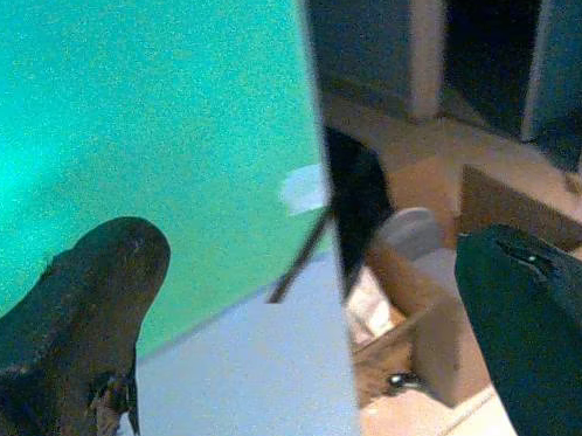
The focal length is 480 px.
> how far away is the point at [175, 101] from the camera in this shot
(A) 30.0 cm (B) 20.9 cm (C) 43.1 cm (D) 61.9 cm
A
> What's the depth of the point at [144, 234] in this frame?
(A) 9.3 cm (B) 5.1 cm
A
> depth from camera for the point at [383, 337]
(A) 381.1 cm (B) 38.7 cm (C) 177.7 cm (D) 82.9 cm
D
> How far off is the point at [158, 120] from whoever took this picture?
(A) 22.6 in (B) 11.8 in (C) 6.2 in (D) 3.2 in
B
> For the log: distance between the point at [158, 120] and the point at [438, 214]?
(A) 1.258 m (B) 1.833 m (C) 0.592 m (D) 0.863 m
D
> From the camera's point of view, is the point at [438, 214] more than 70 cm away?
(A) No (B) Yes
B
